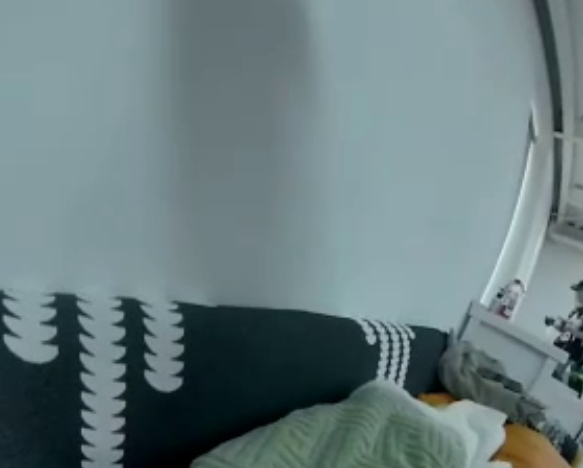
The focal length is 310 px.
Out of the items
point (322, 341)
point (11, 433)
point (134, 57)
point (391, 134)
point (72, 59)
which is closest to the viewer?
point (11, 433)

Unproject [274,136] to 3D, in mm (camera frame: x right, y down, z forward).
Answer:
(-18, -126, 436)

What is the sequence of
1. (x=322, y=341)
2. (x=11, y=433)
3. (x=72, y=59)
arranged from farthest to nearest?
(x=322, y=341) → (x=72, y=59) → (x=11, y=433)

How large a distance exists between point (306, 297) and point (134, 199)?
338 millimetres

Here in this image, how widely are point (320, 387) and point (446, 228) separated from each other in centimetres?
71.1

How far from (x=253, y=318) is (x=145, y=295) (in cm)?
15.1

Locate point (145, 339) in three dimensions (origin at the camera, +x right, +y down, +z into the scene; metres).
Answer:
(-0.133, 0.095, 0.260)

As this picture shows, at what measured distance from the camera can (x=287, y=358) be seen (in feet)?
1.406

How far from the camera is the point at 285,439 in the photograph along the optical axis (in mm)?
304

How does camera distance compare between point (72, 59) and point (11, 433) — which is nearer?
point (11, 433)

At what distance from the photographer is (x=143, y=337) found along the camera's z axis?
0.259m

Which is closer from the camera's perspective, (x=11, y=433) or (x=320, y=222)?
(x=11, y=433)

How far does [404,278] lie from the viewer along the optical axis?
33.34 inches

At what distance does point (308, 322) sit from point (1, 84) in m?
0.488

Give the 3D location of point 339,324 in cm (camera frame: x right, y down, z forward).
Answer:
(9.1, 15.8, 57.6)

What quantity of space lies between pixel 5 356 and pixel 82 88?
0.248 metres

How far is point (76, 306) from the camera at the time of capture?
0.225m

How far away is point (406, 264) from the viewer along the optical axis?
0.833 m

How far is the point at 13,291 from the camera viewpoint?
0.197m

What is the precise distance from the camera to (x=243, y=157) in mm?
401

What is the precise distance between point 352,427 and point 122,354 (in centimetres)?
29.7

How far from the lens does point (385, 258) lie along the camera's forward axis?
736 millimetres

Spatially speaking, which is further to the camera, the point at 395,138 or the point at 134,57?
the point at 395,138
